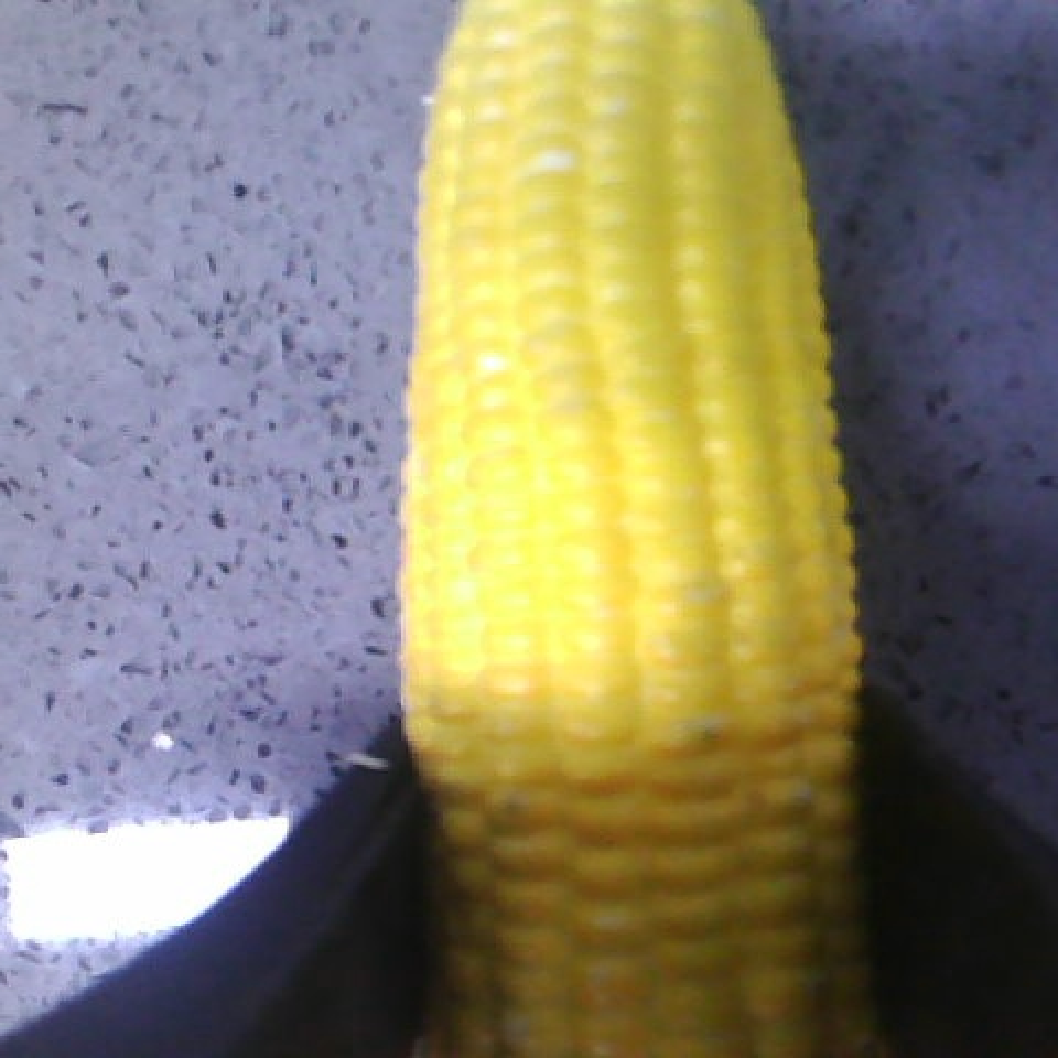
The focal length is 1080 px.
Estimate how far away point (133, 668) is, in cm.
14.2
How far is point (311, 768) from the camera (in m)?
0.142
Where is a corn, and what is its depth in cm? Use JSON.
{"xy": [624, 549], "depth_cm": 9.4}
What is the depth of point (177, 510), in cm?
14.3
